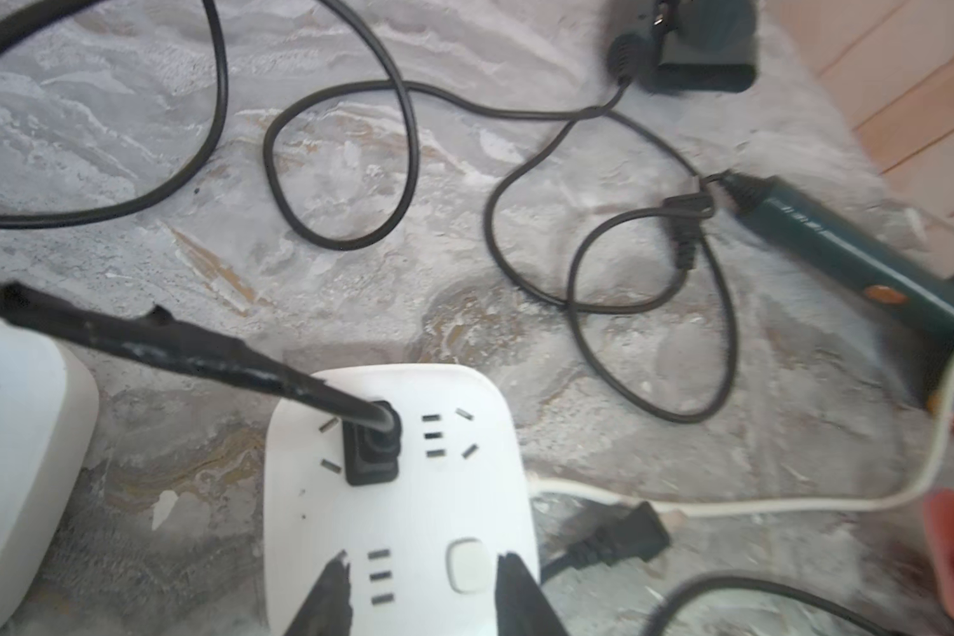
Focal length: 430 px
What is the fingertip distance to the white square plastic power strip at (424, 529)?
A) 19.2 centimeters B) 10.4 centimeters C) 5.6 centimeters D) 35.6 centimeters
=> C) 5.6 centimeters
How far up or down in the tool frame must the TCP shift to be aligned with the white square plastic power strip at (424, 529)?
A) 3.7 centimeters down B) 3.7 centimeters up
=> A) 3.7 centimeters down
